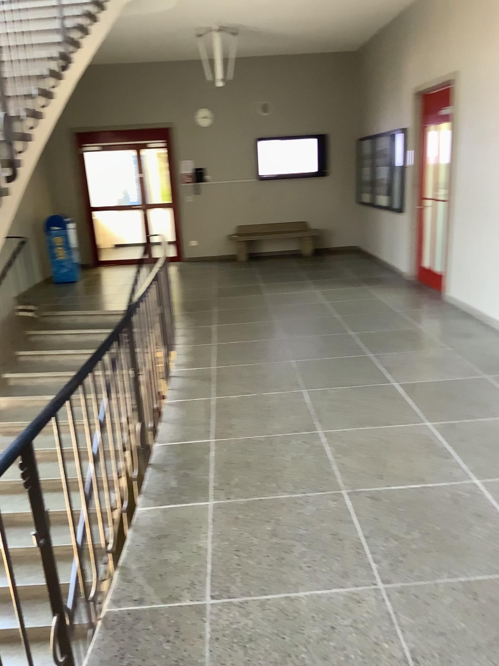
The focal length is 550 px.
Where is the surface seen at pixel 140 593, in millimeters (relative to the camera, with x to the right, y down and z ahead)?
(-433, 1070, 2215)

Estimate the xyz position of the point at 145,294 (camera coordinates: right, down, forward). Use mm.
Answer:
(-707, -218, 3803)

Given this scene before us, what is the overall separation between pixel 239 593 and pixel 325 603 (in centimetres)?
34

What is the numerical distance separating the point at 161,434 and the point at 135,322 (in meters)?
0.75

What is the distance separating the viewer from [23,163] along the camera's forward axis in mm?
3432

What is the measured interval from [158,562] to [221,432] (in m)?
1.23

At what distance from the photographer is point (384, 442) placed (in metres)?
3.29

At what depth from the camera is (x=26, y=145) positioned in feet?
11.4

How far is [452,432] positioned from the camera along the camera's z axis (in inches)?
133

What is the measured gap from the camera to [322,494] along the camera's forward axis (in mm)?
2816

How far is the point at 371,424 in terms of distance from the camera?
139 inches

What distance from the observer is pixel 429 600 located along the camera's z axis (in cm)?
210

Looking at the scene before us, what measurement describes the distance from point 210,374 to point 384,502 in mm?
2096

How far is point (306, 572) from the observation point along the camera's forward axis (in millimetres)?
2289

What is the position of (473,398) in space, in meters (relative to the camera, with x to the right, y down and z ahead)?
(1.56, 0.50, 3.84)

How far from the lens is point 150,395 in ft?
11.3

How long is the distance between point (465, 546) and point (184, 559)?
1.22 metres

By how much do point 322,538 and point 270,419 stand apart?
128 centimetres
